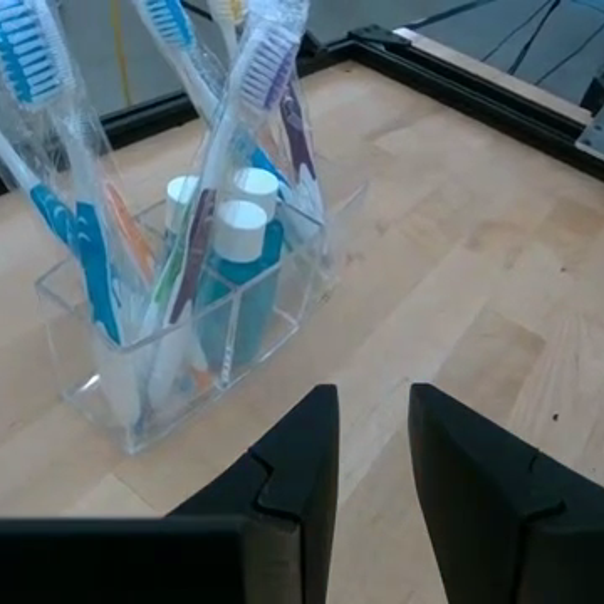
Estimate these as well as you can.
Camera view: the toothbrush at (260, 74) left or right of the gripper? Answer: Left, as far as I can tell.
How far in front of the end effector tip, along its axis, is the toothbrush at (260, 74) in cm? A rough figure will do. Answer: 11 centimetres forward.
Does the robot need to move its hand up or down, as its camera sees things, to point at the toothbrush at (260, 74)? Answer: Shift up, then it points at the toothbrush at (260, 74).
